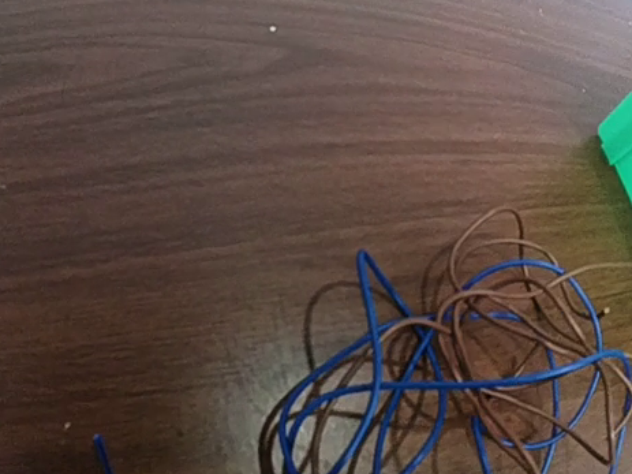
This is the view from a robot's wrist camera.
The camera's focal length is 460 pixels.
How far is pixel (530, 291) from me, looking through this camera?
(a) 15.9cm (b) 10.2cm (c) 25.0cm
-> (a)
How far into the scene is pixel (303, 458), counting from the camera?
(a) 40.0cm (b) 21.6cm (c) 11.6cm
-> (c)
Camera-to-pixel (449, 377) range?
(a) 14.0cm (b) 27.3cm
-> (a)
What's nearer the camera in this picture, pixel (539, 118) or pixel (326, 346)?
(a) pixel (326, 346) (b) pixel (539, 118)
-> (a)
